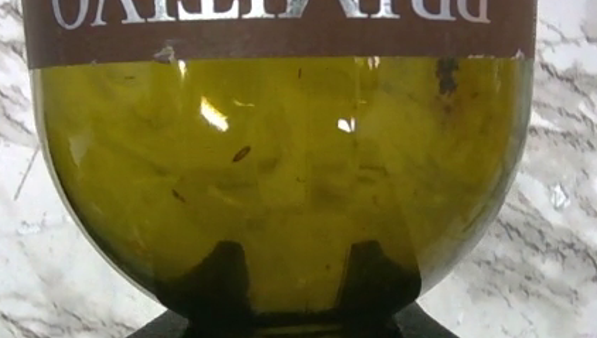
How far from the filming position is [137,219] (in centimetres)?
8.3

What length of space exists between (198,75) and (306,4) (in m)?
0.015

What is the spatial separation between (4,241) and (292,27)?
0.951 ft

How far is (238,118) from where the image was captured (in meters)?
0.075

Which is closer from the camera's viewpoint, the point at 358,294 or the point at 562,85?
the point at 358,294

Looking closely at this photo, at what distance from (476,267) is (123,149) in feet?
0.752

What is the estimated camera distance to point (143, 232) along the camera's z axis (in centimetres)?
8.4

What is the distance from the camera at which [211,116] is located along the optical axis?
0.247ft

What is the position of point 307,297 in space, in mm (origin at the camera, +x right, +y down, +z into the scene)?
(1, 18, 85)

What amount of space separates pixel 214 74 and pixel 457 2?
32mm

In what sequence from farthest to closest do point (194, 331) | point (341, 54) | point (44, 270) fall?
point (44, 270), point (194, 331), point (341, 54)

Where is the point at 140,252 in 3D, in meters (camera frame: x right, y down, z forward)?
(-0.022, 0.012, 0.086)

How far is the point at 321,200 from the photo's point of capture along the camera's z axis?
0.078 meters

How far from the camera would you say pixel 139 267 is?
0.293 feet

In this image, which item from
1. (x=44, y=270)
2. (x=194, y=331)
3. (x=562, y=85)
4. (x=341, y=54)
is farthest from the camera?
(x=44, y=270)

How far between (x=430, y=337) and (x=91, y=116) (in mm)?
59

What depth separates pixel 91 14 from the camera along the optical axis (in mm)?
79

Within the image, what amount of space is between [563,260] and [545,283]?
0.013 metres

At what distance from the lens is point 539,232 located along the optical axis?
27.3cm

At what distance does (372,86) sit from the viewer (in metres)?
0.074

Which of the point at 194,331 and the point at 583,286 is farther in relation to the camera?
the point at 583,286

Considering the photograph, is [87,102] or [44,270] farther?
[44,270]

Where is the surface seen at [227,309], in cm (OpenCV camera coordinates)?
(-1.0, 2.0, 8.9)
